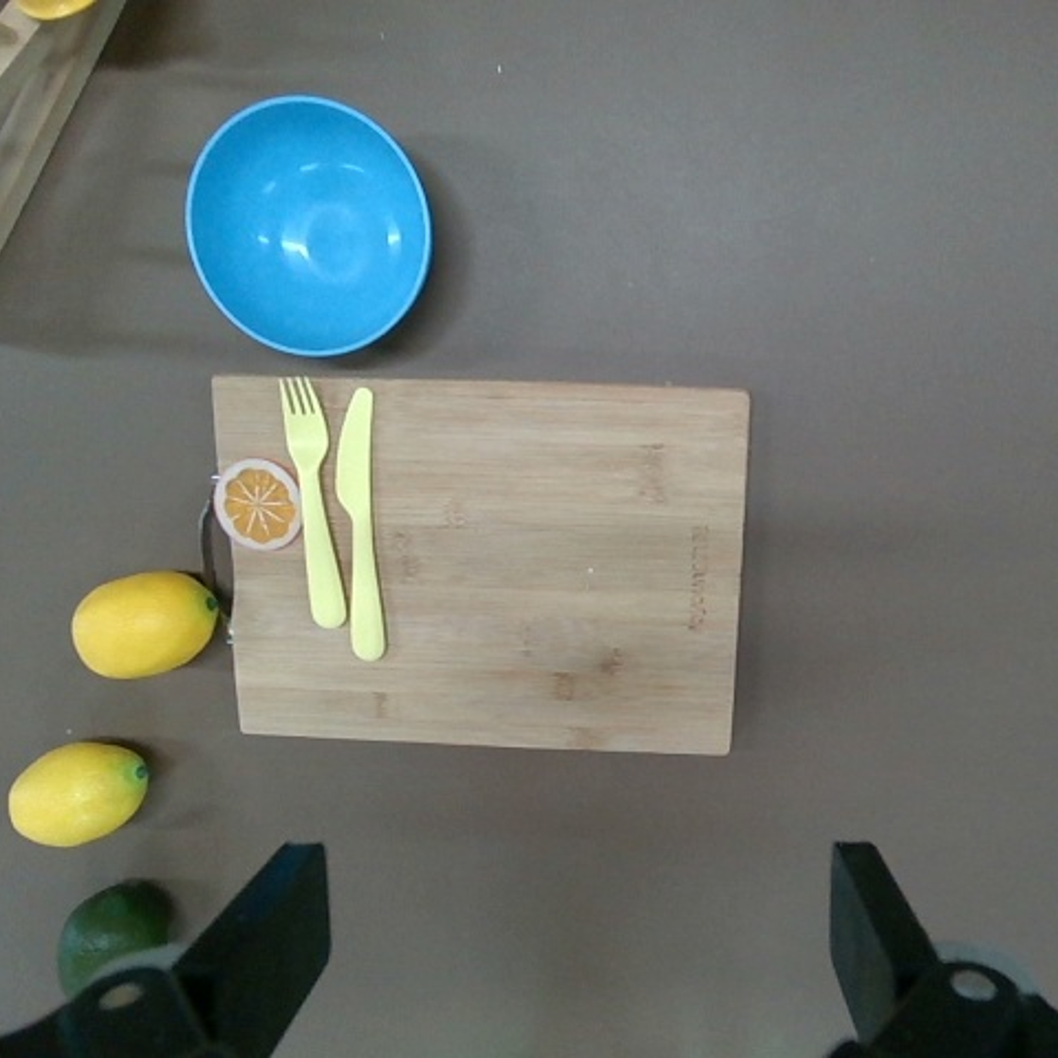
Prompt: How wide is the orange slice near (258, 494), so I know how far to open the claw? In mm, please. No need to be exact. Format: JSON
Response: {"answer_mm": 55}

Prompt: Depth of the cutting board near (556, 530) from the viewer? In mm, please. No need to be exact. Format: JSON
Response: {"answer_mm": 541}

